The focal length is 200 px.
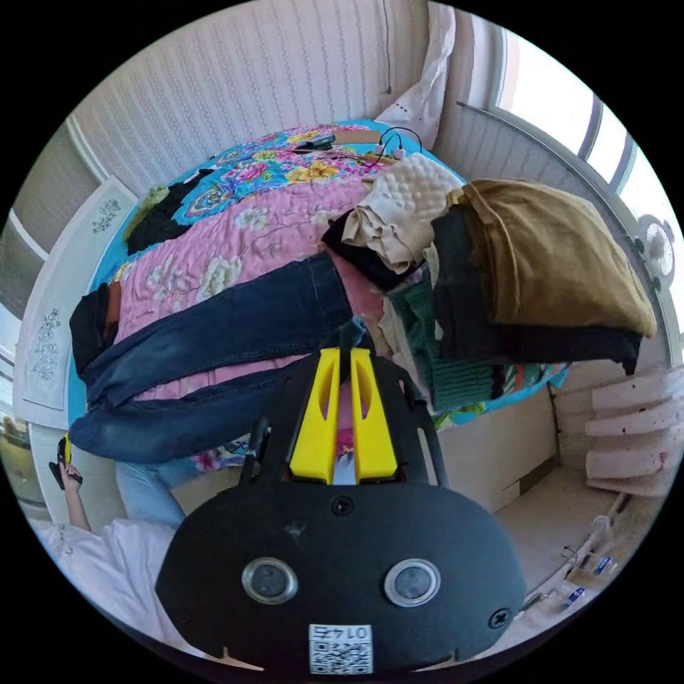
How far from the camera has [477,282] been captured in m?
0.18

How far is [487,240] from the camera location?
0.15 metres

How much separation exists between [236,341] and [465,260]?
1.643ft

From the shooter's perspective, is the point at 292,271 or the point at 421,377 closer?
the point at 421,377

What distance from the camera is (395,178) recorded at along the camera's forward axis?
0.41 meters

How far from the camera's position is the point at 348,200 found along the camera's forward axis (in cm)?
60.8

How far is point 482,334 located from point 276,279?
1.641 feet

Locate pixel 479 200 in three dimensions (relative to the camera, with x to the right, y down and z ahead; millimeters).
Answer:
(179, -194, 180)

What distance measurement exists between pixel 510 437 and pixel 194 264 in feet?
6.02

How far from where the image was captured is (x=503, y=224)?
13.4 cm

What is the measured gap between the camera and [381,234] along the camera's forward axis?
1.399ft

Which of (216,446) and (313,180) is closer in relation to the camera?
(216,446)

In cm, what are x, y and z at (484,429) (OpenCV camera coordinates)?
(82.9, 46.6, 93.4)

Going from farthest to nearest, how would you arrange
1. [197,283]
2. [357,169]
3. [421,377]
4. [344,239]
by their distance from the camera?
[357,169], [197,283], [344,239], [421,377]

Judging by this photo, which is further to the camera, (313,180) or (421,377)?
(313,180)

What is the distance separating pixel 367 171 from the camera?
0.70m

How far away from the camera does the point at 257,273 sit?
0.54 meters

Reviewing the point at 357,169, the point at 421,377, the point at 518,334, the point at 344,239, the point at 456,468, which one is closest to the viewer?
the point at 518,334

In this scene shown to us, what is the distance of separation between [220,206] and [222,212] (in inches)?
3.18

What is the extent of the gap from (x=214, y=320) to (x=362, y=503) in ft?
1.94

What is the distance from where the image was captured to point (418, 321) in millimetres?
377

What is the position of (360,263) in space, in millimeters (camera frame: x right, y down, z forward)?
(47, -210, 464)

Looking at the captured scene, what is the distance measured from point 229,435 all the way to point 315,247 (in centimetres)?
55.5
